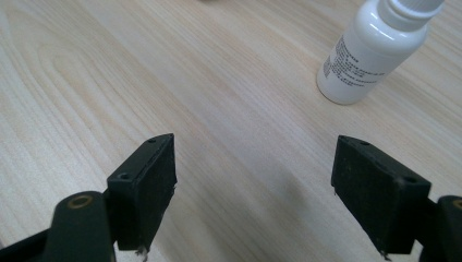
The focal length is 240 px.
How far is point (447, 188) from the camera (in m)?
0.13
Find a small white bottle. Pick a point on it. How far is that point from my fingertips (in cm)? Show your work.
Where the fingertips would meet: pixel (249, 144), depth ≈ 11.2 cm
Small white bottle: pixel (376, 51), depth ≈ 10.2 cm
Ahead = object depth − fingertip depth = 10.2 − 11.2 = -1.0 cm
Right of the fingertips ≈ 5.5 cm
Down from the fingertips ≈ -4.1 cm
Straight-line distance = √(ahead² + right² + down²) = √((-1.0)² + 5.5² + (-4.1)²) = 6.9 cm
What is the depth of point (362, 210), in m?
0.08
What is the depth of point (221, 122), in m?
0.14
